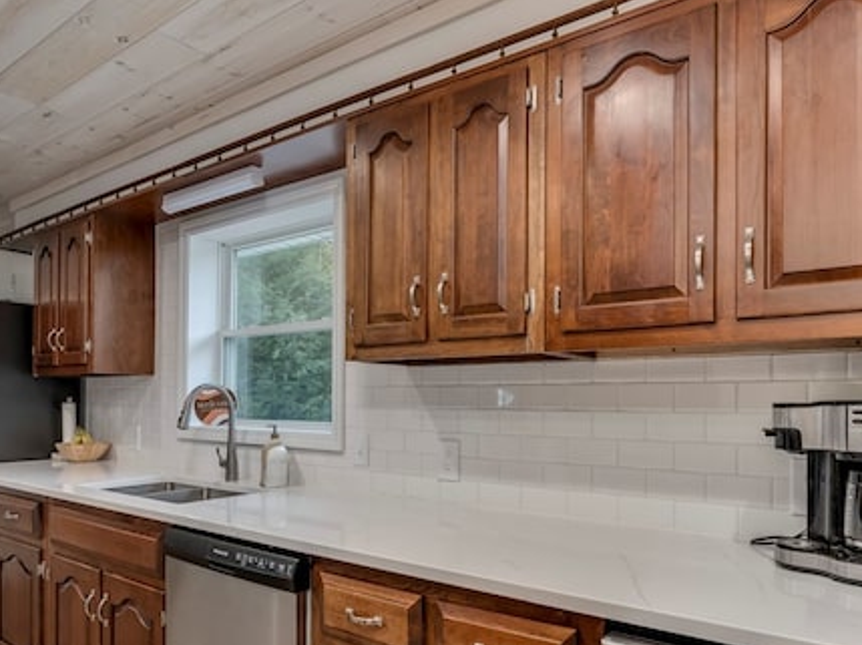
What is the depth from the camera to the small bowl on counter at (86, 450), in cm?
344.7
